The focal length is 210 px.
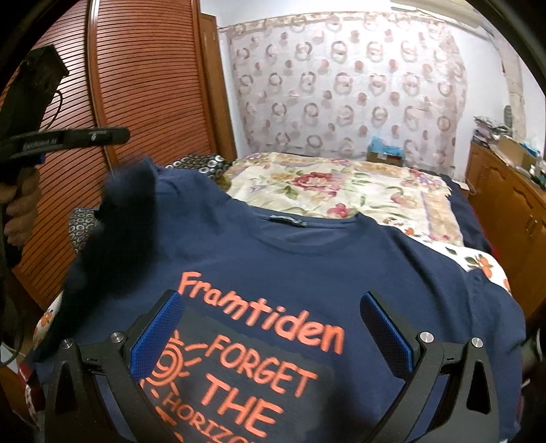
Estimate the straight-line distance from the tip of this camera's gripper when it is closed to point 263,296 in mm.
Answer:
93

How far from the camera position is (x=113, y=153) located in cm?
69.4

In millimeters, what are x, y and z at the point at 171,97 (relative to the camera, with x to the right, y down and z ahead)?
(-535, -719, 874)

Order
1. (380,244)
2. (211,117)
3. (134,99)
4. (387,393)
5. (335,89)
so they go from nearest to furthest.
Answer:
(387,393) → (380,244) → (134,99) → (211,117) → (335,89)

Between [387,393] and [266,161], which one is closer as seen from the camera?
[387,393]

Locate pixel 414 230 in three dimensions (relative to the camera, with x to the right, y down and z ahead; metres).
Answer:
(0.499, -0.007, 0.631)

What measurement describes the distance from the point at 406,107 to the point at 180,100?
5.622 ft

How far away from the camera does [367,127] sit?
1586 mm

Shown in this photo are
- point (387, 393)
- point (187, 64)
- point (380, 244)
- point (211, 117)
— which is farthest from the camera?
point (211, 117)

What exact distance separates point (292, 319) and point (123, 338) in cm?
15.7

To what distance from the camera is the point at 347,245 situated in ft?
0.85

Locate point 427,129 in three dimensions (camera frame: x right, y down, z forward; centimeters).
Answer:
(131.5, -88.0, 129.5)

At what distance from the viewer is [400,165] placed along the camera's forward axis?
4.673ft

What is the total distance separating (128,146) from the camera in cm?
75.6

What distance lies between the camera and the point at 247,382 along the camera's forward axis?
0.14 m

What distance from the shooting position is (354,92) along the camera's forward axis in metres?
1.45

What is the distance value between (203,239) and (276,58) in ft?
6.63

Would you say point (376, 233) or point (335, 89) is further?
point (335, 89)

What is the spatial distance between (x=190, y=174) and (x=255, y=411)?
14.01 inches

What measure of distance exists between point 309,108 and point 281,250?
188.5cm

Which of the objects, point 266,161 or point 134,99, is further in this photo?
point 266,161

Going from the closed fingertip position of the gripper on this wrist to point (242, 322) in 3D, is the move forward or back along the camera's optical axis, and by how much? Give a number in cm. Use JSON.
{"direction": "forward", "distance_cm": 6.5}

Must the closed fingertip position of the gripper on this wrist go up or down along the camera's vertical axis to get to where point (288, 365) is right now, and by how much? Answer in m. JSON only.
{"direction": "down", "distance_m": 0.076}

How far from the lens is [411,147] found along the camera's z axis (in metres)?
1.46

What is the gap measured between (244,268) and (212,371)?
128 millimetres

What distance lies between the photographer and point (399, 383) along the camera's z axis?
0.12 metres

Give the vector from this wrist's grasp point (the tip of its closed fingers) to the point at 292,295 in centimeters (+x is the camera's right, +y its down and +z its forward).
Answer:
(2.0, 2.8, 8.3)
